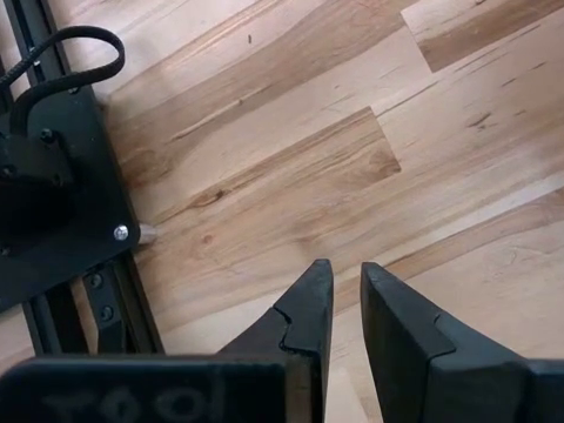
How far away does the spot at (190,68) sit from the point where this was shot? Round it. 10in
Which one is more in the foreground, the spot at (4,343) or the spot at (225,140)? the spot at (225,140)
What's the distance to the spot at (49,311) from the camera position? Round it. 10in
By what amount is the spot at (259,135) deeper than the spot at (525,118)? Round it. 2in
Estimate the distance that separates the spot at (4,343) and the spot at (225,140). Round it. 9in
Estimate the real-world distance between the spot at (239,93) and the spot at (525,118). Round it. 7in
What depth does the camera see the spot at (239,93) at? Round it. 10in
